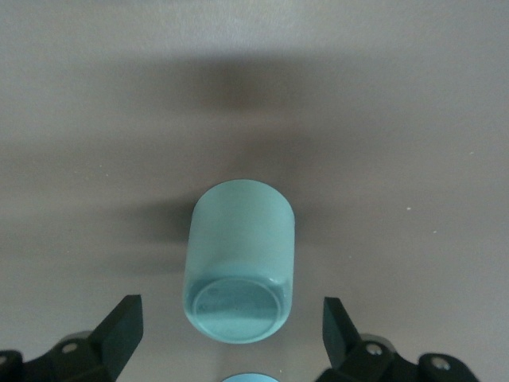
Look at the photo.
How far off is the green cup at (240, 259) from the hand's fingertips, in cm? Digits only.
3.1

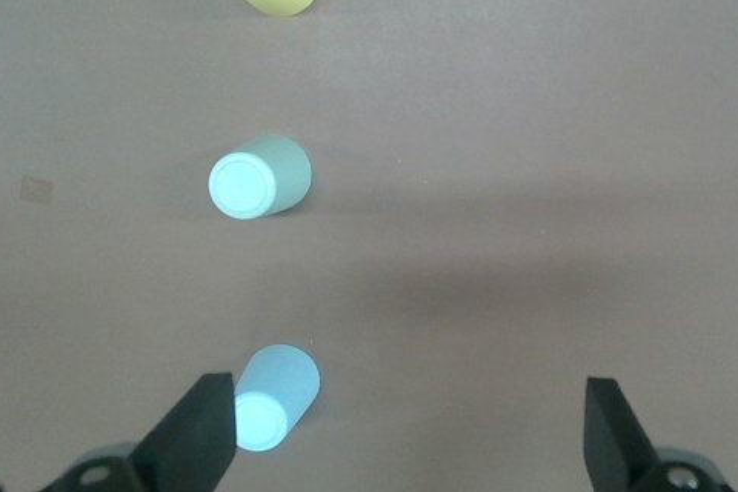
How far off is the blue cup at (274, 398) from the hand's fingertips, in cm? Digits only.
40.3

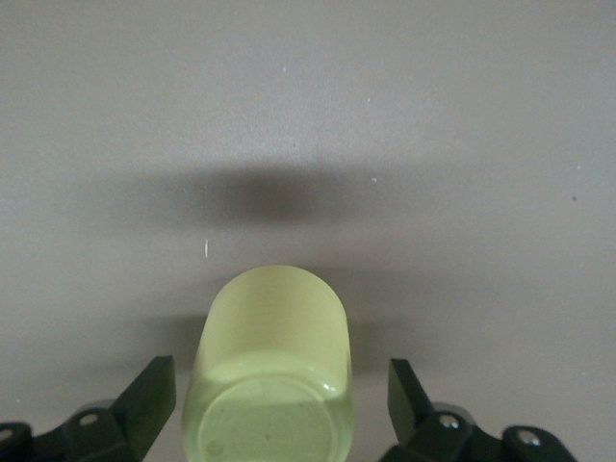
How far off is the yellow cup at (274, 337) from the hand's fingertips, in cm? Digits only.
4.5

